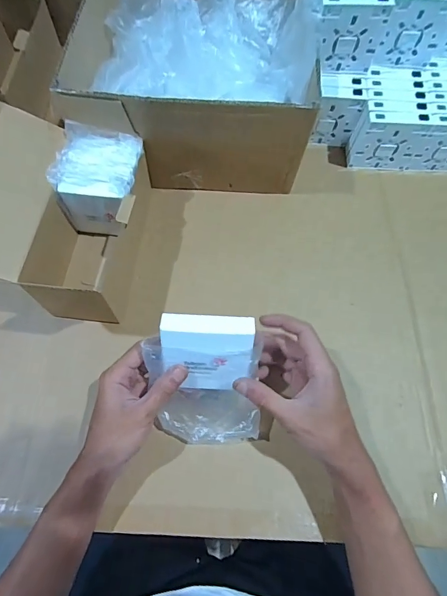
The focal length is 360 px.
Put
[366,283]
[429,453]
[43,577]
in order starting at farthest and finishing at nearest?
[366,283] → [429,453] → [43,577]

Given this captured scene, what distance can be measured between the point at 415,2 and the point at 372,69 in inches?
3.39

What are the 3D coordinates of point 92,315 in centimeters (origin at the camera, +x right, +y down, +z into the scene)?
(-15.9, 2.1, 42.1)

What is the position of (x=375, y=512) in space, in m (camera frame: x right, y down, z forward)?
(0.132, 0.186, 0.315)

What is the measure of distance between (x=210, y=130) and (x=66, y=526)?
0.443m

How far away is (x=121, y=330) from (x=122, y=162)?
0.208 m

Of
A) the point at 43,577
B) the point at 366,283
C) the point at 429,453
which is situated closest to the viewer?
the point at 43,577

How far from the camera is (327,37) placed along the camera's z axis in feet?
1.555

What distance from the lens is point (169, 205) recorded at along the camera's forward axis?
1.738 feet

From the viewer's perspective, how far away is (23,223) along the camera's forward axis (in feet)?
1.393

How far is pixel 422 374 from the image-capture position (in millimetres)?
443

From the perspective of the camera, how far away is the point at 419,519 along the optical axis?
375 mm

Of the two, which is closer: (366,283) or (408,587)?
(408,587)

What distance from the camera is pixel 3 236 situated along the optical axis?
0.404m

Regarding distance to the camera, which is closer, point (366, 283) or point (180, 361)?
point (180, 361)

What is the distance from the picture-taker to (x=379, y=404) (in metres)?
0.430

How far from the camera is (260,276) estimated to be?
0.474m

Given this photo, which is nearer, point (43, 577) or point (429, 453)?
point (43, 577)

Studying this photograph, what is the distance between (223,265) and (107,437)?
25.4cm

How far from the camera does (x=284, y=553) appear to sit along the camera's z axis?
490 millimetres

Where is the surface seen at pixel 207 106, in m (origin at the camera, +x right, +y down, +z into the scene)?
(-0.019, -0.215, 0.400)

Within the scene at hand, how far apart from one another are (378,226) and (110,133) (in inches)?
15.23

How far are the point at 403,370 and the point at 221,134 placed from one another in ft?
1.196
